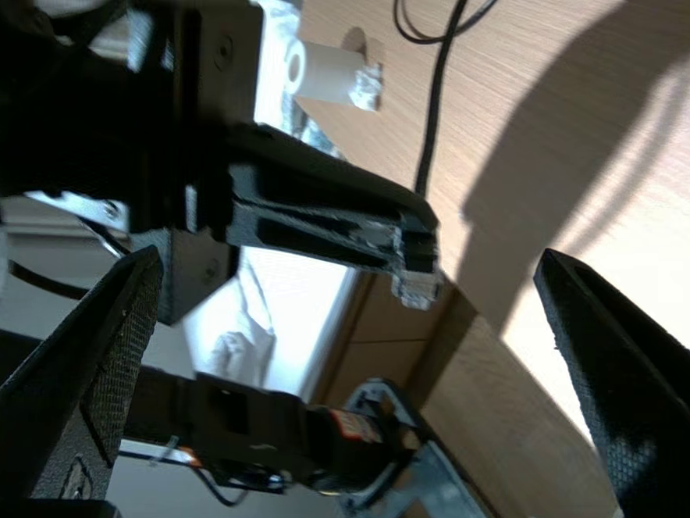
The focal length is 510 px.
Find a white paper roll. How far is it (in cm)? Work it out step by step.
Position in the image: (323, 66)
Edges: (287, 66), (356, 79)
Size in the image = √((356 - 287)² + (79 - 66)²) = 70 px
Actual size ≈ 8.8 cm
Depth = focal length · actual size / size in the image = 510 · 8.8 / 70 = 64.1 cm
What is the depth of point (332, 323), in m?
1.342
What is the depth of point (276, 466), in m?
0.445
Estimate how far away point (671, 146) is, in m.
0.324
